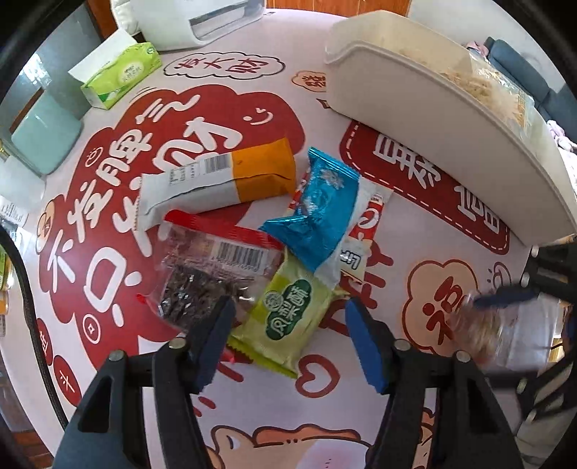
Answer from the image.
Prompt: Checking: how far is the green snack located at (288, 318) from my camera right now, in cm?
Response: approximately 12 centimetres

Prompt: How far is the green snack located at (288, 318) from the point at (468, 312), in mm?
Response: approximately 143 millimetres

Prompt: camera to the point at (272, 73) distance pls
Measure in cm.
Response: approximately 21 centimetres

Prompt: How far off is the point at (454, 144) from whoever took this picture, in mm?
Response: approximately 130 millimetres

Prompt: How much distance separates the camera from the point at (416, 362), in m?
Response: approximately 0.06 metres

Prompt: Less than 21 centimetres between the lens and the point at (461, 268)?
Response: yes

